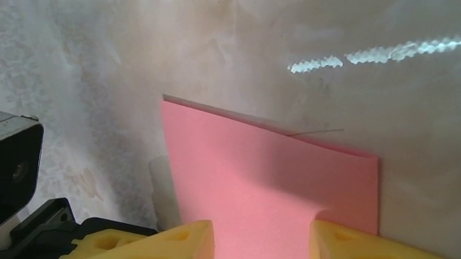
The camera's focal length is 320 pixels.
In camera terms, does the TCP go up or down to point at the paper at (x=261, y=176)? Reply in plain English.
For pointing at the paper at (x=261, y=176), the required shift in the wrist image is up.
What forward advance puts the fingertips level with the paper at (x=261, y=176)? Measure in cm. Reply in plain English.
The gripper's remaining advance to be level with the paper at (x=261, y=176) is 1.3 cm.
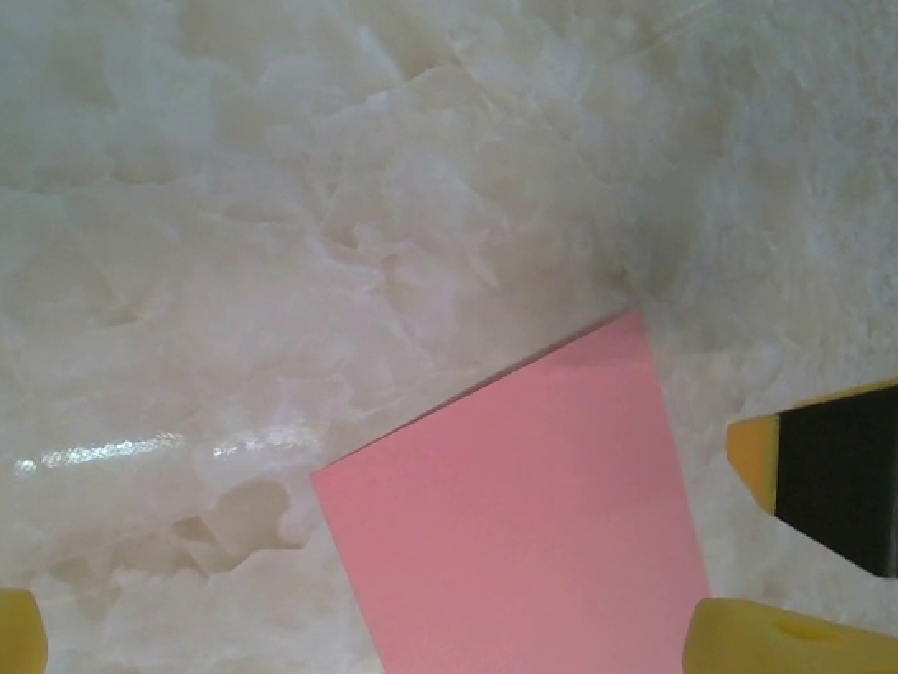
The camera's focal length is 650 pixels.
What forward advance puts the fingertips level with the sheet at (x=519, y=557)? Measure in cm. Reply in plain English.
The gripper's remaining advance to be level with the sheet is 15.0 cm.
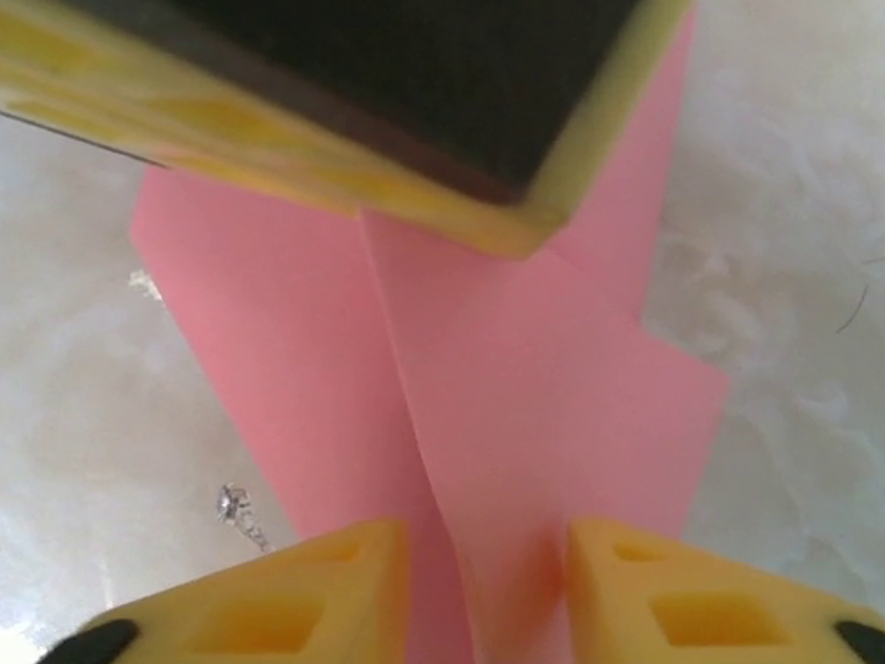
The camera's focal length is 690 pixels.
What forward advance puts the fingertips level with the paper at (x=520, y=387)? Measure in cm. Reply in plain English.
The gripper's remaining advance to be level with the paper at (x=520, y=387) is 4.6 cm.
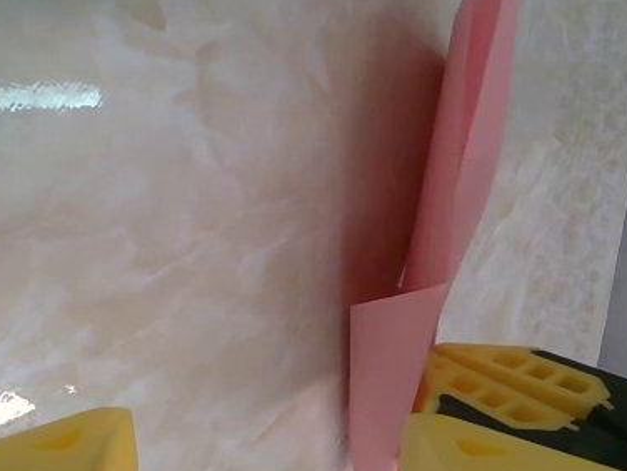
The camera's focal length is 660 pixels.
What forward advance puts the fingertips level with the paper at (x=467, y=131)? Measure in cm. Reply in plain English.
The gripper's remaining advance to be level with the paper at (x=467, y=131) is 12.8 cm.
